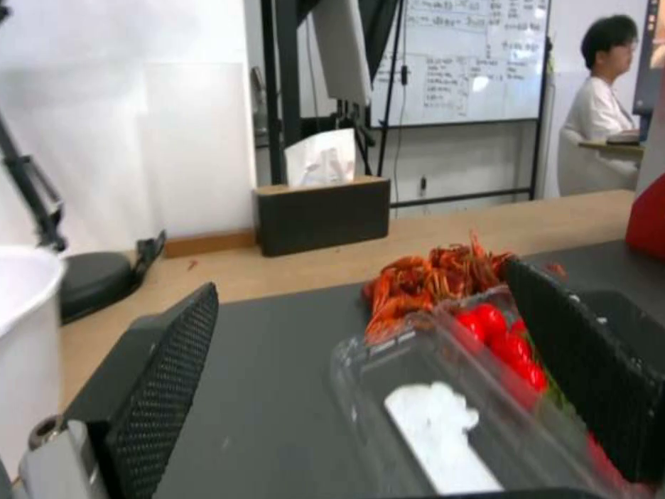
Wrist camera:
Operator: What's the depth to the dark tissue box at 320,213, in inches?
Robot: I'd say 22.3 in.
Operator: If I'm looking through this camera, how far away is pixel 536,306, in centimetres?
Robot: Roughly 10.3 cm.
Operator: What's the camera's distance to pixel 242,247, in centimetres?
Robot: It's roughly 60.5 cm from the lens.
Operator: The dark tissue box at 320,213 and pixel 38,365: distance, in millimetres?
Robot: approx 393 mm
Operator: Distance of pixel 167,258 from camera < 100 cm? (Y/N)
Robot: Y
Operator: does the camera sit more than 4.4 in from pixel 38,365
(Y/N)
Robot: Y
